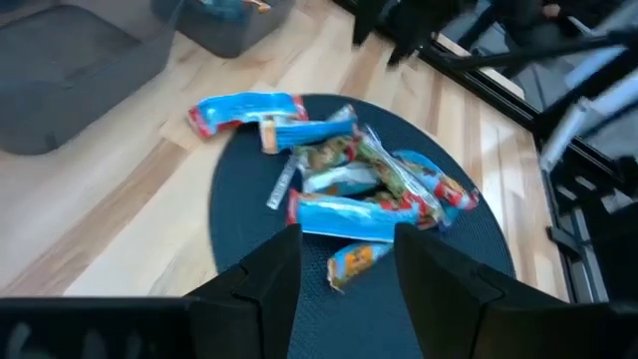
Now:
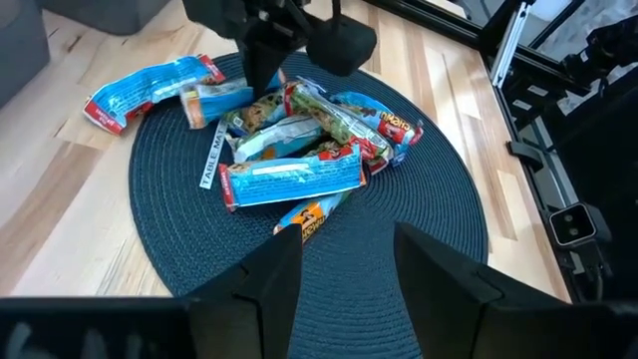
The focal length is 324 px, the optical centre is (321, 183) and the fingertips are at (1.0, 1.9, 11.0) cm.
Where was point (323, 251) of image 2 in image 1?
[365, 292]
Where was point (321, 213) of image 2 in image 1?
[370, 257]
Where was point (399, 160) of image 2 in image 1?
[447, 224]
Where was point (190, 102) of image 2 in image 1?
[268, 129]
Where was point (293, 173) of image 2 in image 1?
[354, 213]
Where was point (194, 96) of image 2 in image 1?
[272, 124]
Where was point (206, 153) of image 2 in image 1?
[277, 177]
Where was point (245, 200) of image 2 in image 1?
[307, 228]
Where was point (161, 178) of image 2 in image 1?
[238, 188]
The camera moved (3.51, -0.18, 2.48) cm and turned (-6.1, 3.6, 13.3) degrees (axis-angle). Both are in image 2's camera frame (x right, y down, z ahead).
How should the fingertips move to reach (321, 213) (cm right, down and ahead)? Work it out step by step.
Same point in image 1: (370, 257)
Lens distortion: small
Without the rotation = (370, 257) rotated by (6.1, -3.6, -13.3) degrees = (360, 211)
Parallax in x = 360 - 321 = 39 px
Pixels from centre = 360 - 321 = 39 px
Depth = (focal length · move right - pixels from centre · move ahead) / parallax = (324 · 3.51 - 39 · 2.48) / 39 = (1137.24 - 96.72) / 39 = 1040.52 / 39 = 26.7 cm
Right of the camera = (x - centre x) · depth / focal length = (321 - 321) · 26.7 / 324 = 0.0 cm
Down from the camera = (y - centre y) · depth / focal length = (213 - 183) · 26.7 / 324 = 2.5 cm
From the fingertips = (right, down, depth) - fingertips = (0.0, 2.5, 26.7) - (1.0, 1.9, 11.0) = (-1.0, 0.6, 15.7) cm
Between the fingers? no
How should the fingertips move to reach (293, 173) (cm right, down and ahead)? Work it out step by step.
Same point in image 1: (354, 213)
Lens distortion: small
Without the rotation = (354, 213) rotated by (6.1, -3.6, -13.3) degrees = (336, 173)
Parallax in x = 336 - 293 = 43 px
Pixels from centre = 336 - 321 = 15 px
Depth = (focal length · move right - pixels from centre · move ahead) / parallax = (324 · 3.51 - 15 · 2.48) / 43 = (1137.24 - 37.2) / 43 = 1100.04 / 43 = 25.6 cm
Right of the camera = (x - centre x) · depth / focal length = (293 - 321) · 25.6 / 324 = -2.2 cm
Down from the camera = (y - centre y) · depth / focal length = (173 - 183) · 25.6 / 324 = -0.8 cm
From the fingertips = (right, down, depth) - fingertips = (-2.2, -0.8, 25.6) - (1.0, 1.9, 11.0) = (-3.2, -2.7, 14.6) cm
Between the fingers? no
